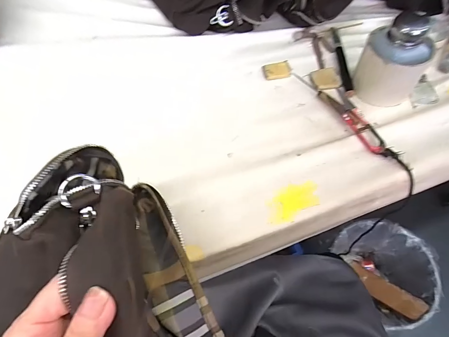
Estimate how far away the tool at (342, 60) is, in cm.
43.0
